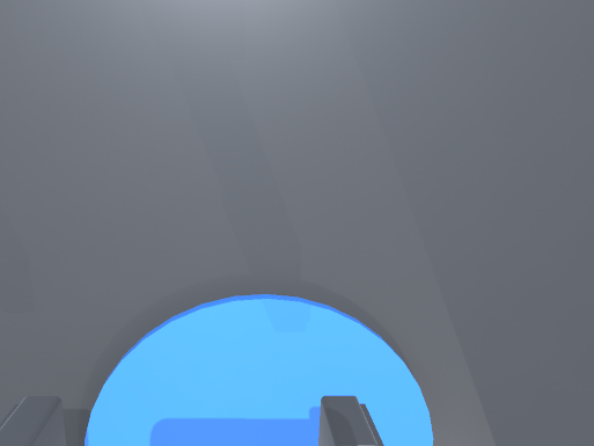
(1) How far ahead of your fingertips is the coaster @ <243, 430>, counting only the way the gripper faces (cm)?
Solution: The coaster @ <243, 430> is 1.7cm ahead.
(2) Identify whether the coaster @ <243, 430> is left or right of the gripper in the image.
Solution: Easy: right.
